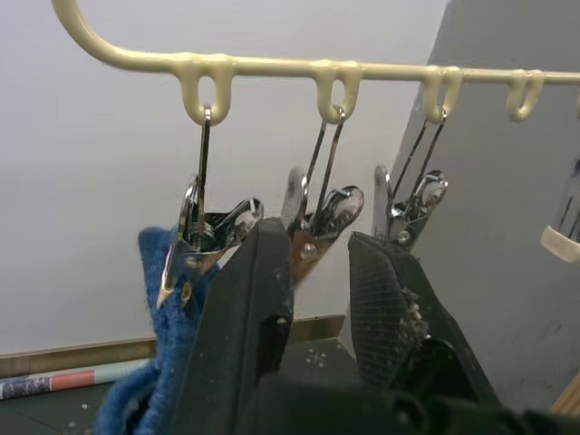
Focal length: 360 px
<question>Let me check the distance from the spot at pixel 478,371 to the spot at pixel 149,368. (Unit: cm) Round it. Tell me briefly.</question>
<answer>Looks like 7 cm.</answer>
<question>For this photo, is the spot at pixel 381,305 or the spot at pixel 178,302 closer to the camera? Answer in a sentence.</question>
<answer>The closer one is the spot at pixel 381,305.</answer>
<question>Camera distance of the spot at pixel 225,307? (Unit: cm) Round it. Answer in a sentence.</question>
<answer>The camera is 7 cm from the spot at pixel 225,307.</answer>
